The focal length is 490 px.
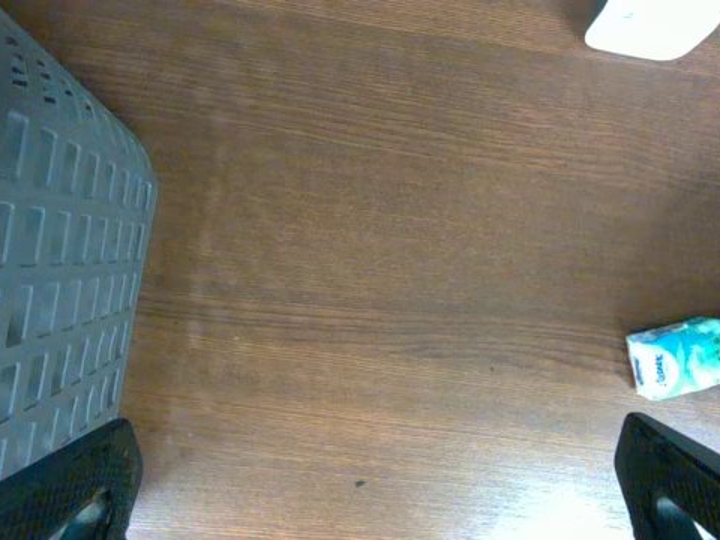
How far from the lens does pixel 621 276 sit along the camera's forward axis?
0.416 metres

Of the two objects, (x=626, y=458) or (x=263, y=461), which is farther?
(x=263, y=461)

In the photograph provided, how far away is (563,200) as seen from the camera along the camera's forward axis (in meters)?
0.416

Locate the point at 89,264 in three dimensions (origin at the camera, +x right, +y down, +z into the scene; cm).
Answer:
(-16.3, -0.3, 30.0)

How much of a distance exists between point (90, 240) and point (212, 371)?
0.164 metres

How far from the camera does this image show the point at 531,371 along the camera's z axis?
0.417m

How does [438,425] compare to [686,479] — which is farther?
[438,425]

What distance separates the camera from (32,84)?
0.708ft

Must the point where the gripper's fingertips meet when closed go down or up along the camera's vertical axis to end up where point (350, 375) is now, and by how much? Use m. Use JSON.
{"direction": "down", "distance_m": 0.056}

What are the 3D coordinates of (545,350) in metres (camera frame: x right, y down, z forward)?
(0.162, 0.070, 0.417)

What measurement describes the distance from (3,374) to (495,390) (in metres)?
0.343

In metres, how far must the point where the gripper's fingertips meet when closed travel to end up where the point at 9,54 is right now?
0.217

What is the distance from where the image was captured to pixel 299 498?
0.419 meters

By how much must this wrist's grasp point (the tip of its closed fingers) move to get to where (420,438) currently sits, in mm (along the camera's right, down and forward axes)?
(49, 112, 323)

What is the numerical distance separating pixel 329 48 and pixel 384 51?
0.047 m

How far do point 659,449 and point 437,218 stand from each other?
13.60 inches

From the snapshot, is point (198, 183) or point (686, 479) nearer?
point (686, 479)

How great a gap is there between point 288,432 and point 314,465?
0.118ft

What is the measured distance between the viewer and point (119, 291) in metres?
0.364

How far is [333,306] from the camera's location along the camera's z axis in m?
0.417

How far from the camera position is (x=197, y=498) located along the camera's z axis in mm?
419

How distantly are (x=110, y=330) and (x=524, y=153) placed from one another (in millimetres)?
358

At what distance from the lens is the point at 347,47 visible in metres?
0.416

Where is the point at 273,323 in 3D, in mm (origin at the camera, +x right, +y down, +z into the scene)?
(-73, 45, 418)

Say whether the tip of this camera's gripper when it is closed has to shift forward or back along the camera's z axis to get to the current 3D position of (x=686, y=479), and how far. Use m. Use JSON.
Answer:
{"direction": "back", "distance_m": 0.023}
